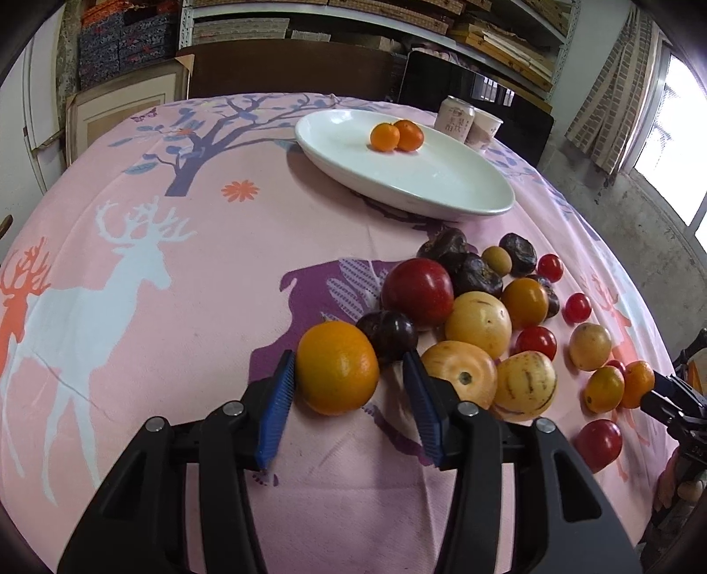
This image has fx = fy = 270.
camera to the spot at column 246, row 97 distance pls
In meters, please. Roughly 0.401 m from the viewpoint.
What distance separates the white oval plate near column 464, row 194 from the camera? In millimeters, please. It's 276 mm away.
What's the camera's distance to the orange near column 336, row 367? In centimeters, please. Roughly 10.2 cm.
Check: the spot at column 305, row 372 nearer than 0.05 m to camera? no
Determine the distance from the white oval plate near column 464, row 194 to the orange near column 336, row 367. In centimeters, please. Looks like 26.1 cm.
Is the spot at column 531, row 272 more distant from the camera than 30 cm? no
